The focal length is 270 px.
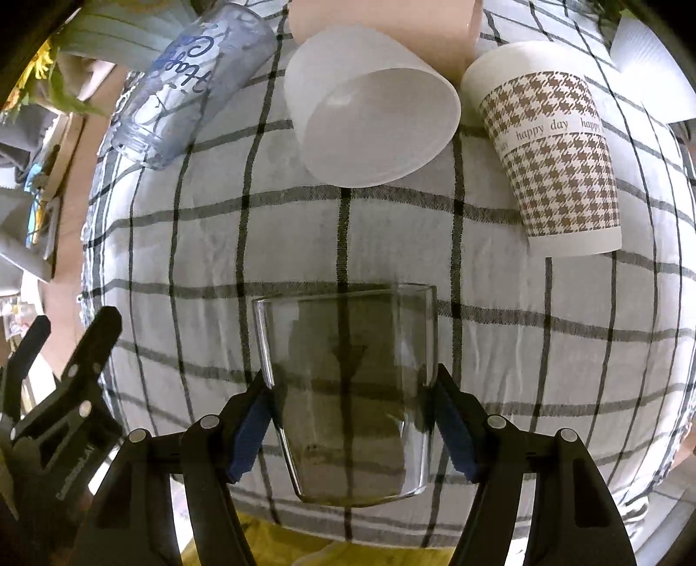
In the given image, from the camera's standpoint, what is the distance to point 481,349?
0.126 metres

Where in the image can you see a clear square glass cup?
[348,383]

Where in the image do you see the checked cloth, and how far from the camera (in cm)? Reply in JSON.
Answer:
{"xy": [392, 244], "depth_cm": 13.0}

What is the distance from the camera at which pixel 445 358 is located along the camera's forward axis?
130 millimetres

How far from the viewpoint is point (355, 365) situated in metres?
0.094

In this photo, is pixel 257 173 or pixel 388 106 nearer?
pixel 388 106

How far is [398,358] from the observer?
9.5 centimetres

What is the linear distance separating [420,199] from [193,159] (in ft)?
0.512

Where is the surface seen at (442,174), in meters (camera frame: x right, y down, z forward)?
(0.047, -0.064, 0.123)

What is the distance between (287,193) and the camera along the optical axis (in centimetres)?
13.7

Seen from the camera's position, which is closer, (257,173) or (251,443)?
(251,443)

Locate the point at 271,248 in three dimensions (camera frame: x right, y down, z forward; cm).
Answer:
(-4.4, -2.7, 14.1)

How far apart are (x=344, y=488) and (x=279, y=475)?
3.46 inches

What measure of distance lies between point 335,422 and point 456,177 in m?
0.128

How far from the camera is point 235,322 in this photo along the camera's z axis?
14.8 cm

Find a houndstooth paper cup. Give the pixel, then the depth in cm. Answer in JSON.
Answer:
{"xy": [553, 161], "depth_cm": 7.1}

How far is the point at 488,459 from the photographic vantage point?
0.060m

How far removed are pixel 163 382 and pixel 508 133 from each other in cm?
26.5

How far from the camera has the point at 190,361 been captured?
0.514 feet

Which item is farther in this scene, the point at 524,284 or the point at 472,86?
the point at 524,284
